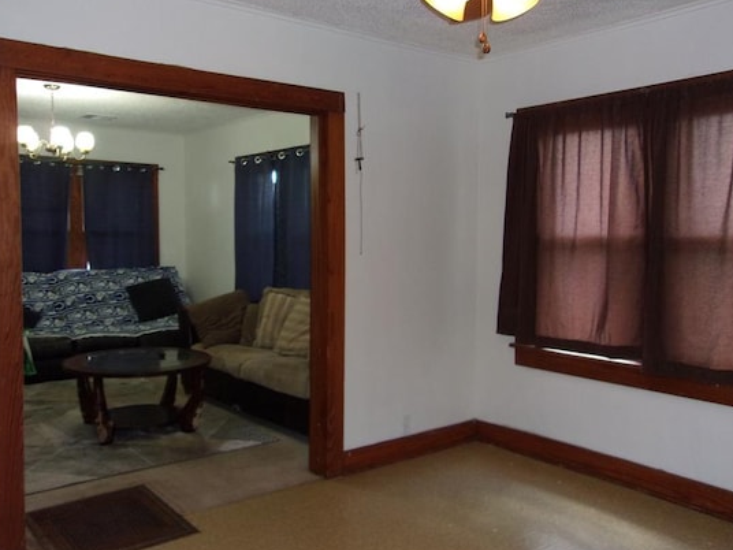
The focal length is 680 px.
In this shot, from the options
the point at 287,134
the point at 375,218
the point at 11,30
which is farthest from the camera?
the point at 287,134

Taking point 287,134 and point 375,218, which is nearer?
point 375,218

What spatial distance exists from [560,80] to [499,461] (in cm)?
224

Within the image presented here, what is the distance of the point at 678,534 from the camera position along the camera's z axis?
3.00 m

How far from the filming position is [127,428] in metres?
4.38

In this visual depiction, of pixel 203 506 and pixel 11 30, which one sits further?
pixel 203 506

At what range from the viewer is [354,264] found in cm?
378

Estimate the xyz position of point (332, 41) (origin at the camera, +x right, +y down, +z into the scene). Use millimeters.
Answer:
(-179, -1250, 3639)

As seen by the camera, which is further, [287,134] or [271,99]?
[287,134]

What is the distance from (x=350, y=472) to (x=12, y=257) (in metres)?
2.06

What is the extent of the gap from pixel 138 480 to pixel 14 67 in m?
2.18

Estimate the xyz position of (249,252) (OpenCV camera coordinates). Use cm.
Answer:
(-107, -21, 627)

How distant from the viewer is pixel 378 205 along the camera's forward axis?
387 cm

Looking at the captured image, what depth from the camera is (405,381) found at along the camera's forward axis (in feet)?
13.3

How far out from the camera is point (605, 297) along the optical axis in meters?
3.56

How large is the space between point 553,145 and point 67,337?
4453mm

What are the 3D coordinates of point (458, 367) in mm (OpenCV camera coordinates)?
(589, 588, 4315)

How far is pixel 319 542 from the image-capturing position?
2.97 metres

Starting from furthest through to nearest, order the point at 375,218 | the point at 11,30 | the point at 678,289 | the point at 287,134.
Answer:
the point at 287,134 > the point at 375,218 > the point at 678,289 > the point at 11,30

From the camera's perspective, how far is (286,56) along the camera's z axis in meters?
3.48

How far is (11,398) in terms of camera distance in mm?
2738

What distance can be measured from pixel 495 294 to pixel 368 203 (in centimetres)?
105

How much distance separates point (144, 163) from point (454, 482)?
510 cm
